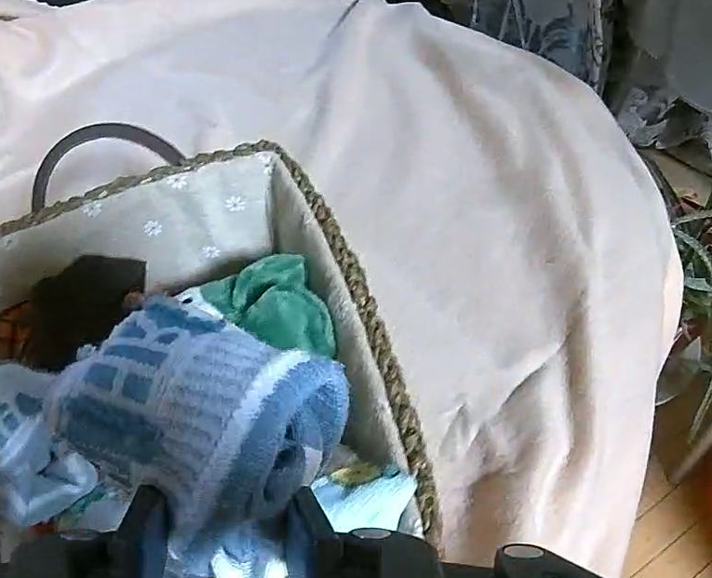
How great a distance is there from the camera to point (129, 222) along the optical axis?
34.2cm

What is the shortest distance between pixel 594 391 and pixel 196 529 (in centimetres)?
28.9

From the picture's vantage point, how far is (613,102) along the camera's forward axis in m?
0.651

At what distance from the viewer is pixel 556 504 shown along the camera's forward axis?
1.067 feet

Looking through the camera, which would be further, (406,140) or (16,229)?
(406,140)

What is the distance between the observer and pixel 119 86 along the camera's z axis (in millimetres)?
539

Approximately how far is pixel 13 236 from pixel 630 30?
0.475 m

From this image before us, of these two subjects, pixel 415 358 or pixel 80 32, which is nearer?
pixel 415 358

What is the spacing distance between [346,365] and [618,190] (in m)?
0.280

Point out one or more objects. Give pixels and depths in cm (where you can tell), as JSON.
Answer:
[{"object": "basket", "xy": [357, 294], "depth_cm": 28.4}, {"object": "blue-and-white patterned sock", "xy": [178, 402]}]

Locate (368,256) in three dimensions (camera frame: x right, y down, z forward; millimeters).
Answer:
(8, -20, 422)

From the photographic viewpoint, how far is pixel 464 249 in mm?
420

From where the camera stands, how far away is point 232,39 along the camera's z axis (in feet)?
1.866

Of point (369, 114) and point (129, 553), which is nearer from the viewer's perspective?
point (129, 553)

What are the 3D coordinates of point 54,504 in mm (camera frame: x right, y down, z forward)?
(-114, 82, 237)

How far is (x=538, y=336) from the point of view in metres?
0.382

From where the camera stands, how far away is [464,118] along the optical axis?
492 mm

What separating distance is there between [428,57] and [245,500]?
0.481 m
